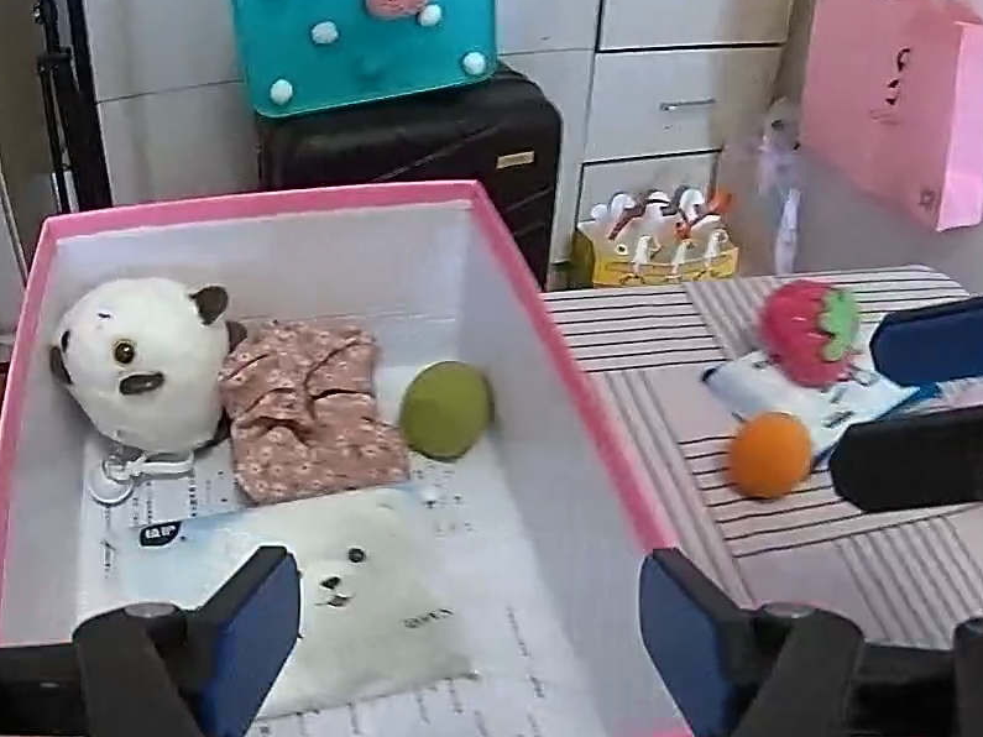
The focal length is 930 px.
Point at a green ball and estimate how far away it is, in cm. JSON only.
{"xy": [444, 412], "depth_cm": 42.2}
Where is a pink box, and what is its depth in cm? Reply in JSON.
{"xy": [568, 725], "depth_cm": 32.5}
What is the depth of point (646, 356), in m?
0.509
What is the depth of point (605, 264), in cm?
140.2
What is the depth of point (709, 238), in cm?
139.6
